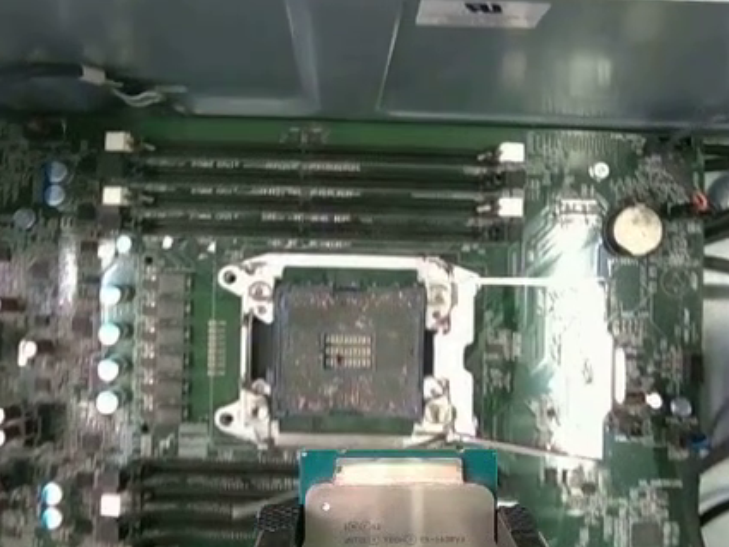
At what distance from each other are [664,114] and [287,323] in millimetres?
163

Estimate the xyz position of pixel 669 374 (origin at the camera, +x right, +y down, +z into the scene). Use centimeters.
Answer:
(12.3, 4.1, 27.5)

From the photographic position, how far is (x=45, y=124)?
0.258 metres

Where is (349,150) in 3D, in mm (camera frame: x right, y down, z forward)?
(-6, -49, 267)

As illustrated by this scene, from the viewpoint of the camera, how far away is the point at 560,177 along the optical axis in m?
0.273

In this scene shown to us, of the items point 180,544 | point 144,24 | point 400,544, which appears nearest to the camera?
point 400,544

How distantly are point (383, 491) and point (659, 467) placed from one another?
0.556 ft

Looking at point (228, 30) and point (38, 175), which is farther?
point (38, 175)

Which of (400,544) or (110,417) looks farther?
(110,417)

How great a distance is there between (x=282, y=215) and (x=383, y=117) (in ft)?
0.180

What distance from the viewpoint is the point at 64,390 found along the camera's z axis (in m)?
0.265

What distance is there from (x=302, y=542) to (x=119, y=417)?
0.141m

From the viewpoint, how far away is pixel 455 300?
267mm

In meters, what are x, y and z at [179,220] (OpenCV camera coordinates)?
(-0.073, -0.021, 0.266)

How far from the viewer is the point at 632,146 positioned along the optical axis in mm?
274

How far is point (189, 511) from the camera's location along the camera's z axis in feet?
0.866

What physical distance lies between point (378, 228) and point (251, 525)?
0.413 feet

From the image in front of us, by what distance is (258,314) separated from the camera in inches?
10.44

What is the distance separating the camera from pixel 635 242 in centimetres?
26.9

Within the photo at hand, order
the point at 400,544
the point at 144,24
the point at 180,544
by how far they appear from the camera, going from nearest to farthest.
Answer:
the point at 400,544 < the point at 144,24 < the point at 180,544

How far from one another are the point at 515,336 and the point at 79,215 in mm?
179

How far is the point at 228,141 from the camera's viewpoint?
0.266 m

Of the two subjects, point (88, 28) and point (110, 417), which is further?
point (110, 417)
